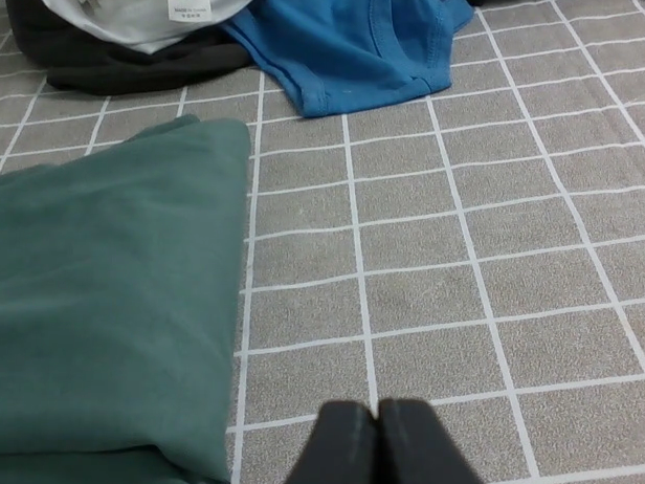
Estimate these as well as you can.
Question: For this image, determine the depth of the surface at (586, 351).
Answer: 34.7cm

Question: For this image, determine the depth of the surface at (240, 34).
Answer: 59.3cm

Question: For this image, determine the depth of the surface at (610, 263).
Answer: 38.9cm

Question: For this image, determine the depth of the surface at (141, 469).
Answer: 30.1cm

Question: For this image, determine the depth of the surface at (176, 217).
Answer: 38.4cm

